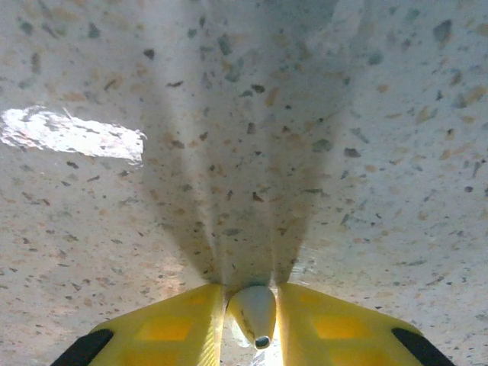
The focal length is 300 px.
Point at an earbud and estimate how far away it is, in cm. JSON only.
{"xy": [254, 311], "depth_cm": 8.3}
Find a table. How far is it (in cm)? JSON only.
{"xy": [228, 114], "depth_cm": 5.6}
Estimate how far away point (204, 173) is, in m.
0.064
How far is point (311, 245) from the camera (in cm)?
7.9
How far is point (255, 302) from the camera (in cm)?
8.4
